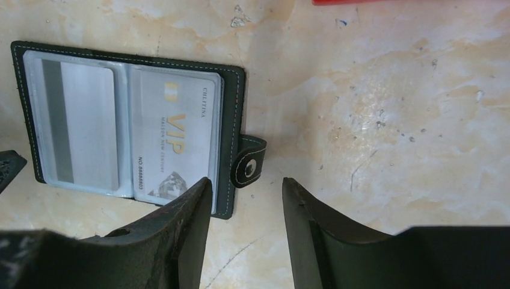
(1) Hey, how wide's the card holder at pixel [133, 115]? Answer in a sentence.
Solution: I'd say 0.100 m.
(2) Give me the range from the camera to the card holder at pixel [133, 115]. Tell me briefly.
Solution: Close to 0.168 m.
